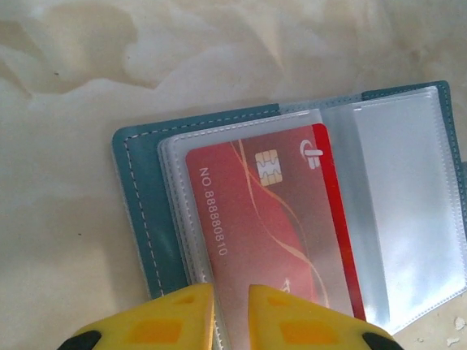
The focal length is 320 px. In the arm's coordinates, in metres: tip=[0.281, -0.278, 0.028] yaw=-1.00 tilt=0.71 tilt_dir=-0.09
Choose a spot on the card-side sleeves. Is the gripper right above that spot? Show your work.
Card-side sleeves: at (192, 218)
Spot straight below the gripper: (225, 297)
Offset right in the image: about -0.011 m
Offset up in the image: about 0.024 m
Image right, in the arm's axes = (cos(yaw), sin(yaw)) = (cos(-1.00), sin(-1.00)) = (0.540, -0.841)
Image up, in the arm's axes = (-sin(yaw), cos(yaw)) = (0.841, 0.540)
Move = offset right * image right + offset up * image up = -0.011 * (0.540, -0.841) + 0.024 * (0.841, 0.540) = (0.014, 0.022) m
Goal = tip + move = (0.281, -0.278) + (0.014, 0.022) = (0.295, -0.256) m
Length of the move = sqrt(0.014^2 + 0.022^2) = 0.026 m
Lined up (within 0.02 m)? 0.026 >= 0.02, so no
